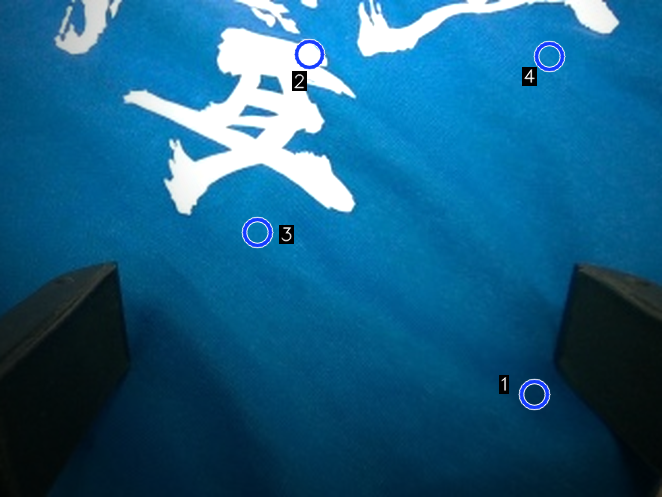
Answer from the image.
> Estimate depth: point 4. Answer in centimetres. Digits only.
11.6
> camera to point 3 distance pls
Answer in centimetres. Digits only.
10.0
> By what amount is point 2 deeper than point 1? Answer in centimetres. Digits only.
2.5
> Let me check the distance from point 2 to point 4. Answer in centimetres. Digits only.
6.1
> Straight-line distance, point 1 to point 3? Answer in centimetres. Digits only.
6.7
